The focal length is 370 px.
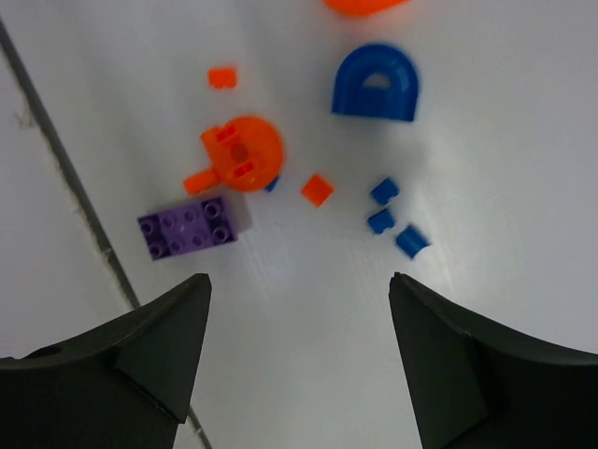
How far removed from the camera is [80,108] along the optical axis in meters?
0.245

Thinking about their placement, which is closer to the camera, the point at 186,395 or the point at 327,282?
the point at 186,395

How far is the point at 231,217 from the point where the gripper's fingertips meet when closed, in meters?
0.099

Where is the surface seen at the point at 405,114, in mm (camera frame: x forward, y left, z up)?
(207, -56, 64)

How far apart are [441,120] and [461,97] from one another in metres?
0.016

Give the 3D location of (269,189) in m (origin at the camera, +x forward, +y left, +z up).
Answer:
(0.234, 0.023, 0.025)

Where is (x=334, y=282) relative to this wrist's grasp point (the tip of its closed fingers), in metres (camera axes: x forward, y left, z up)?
(0.100, -0.022, -0.014)

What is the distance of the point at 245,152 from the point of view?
22.3cm

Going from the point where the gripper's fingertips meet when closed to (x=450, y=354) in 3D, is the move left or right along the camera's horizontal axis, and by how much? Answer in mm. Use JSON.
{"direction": "right", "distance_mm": 38}

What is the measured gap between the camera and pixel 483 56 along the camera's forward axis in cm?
20.0

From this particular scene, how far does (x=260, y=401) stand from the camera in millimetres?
285

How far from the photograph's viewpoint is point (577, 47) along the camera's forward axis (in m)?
0.192

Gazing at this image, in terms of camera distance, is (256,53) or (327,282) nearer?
(256,53)

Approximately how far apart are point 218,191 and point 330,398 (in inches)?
6.82

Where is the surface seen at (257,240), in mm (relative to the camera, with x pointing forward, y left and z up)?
(250, 33, -8)

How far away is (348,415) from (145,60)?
285 mm

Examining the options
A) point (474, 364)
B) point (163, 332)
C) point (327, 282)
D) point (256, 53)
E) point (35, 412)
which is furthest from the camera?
point (327, 282)

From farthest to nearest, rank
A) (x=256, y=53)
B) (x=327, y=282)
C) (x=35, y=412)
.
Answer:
1. (x=327, y=282)
2. (x=256, y=53)
3. (x=35, y=412)

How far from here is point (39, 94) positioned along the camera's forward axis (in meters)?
0.247

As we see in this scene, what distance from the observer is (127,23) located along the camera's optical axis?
0.226 metres

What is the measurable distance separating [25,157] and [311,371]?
255mm

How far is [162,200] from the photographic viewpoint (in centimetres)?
25.3

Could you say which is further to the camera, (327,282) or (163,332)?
(327,282)

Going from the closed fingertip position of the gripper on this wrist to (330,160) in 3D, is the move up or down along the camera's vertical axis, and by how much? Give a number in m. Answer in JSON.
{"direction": "up", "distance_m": 0.064}

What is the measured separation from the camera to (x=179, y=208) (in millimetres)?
232

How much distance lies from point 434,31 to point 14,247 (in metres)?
0.326

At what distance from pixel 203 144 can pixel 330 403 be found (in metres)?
0.208
